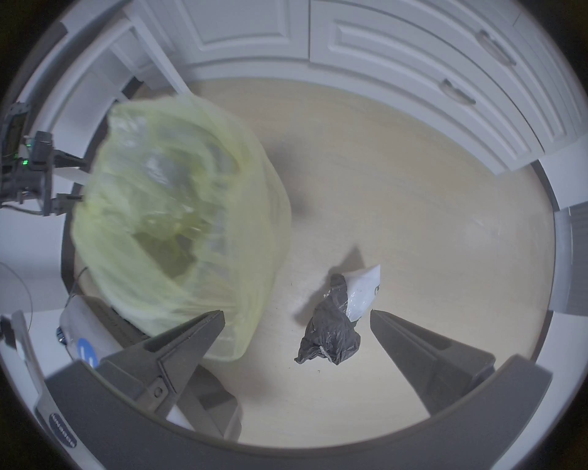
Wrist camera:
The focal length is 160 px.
**Question:** Distance from the point at 299,108 to the point at 415,273 in cm?
**Answer:** 52.3 cm

**Question:** Is it the point at 415,273 or the point at 299,108 that's farther from the camera?
**Answer:** The point at 299,108

**Question:** Determine whether the point at 276,322 is located at a distance greater than 50 cm from the camera. (yes/no)
**Answer:** No

